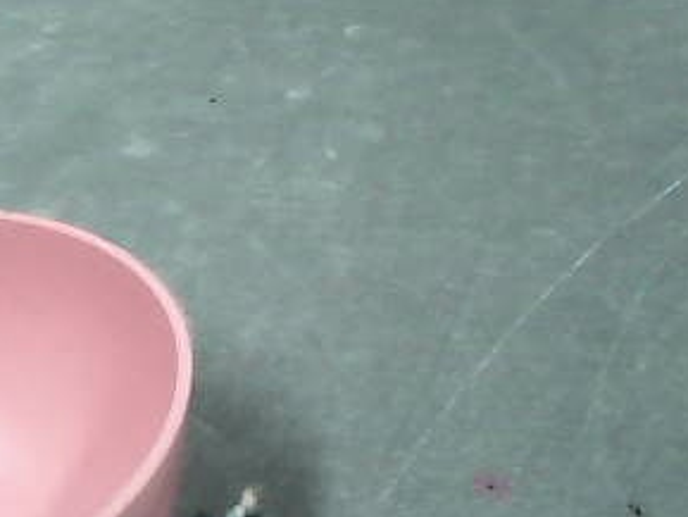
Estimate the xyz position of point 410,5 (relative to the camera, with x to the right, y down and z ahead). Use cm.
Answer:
(3.6, -14.0, 61.6)

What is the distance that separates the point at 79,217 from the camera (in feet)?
1.382

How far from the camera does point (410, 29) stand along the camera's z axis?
1.930ft

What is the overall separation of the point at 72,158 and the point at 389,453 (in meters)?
0.225

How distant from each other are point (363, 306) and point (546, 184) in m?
0.113

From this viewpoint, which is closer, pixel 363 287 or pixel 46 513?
pixel 46 513

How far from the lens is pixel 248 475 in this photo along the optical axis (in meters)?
0.302

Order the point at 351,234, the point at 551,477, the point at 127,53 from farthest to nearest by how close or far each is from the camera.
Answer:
the point at 127,53 → the point at 351,234 → the point at 551,477

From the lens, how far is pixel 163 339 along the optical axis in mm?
224

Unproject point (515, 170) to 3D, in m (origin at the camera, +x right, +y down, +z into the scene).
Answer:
(0.070, -0.036, 0.454)

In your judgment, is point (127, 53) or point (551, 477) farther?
point (127, 53)

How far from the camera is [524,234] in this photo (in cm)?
41.2

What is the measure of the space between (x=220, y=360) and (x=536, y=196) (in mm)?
158

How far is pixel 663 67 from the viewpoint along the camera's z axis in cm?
54.1

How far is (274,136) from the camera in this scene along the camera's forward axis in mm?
481

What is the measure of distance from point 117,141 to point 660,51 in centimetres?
27.2

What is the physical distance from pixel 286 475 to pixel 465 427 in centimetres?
5.6

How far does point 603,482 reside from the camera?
303mm

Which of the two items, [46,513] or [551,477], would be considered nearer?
[46,513]

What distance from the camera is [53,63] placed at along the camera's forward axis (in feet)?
1.818

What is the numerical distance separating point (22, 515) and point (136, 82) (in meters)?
0.315

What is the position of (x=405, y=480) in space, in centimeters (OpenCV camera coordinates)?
(1.7, 6.2, 30.1)

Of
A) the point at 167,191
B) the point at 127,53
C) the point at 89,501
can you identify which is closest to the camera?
the point at 89,501
